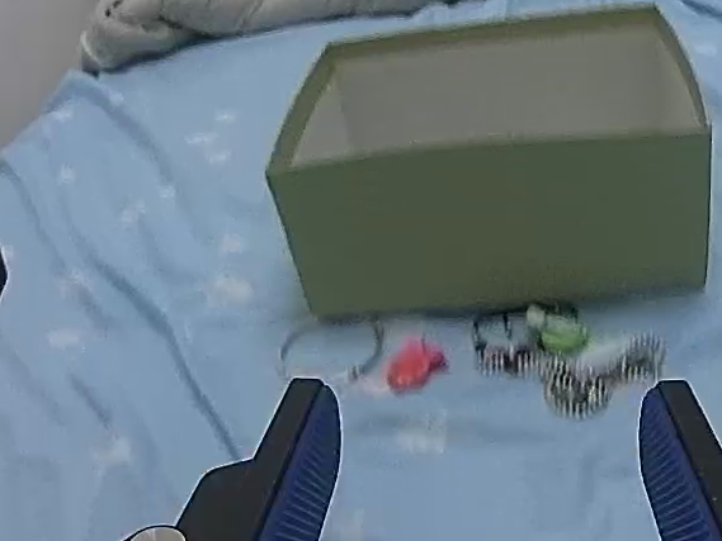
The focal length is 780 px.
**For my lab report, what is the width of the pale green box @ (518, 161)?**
About 23.1cm.

